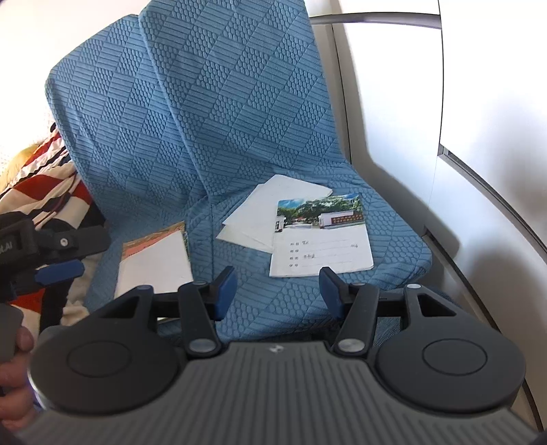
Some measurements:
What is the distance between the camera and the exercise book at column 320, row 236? 44.7 cm
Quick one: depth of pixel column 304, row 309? 34.6 cm
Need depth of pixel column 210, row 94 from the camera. 48.1 cm
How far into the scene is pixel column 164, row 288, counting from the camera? 38.3 cm
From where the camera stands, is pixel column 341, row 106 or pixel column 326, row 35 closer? pixel column 326, row 35
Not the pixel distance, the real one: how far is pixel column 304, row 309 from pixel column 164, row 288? 23.3 cm
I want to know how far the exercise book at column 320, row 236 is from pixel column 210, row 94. 36.7 cm
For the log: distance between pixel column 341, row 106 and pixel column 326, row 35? 21.3 cm
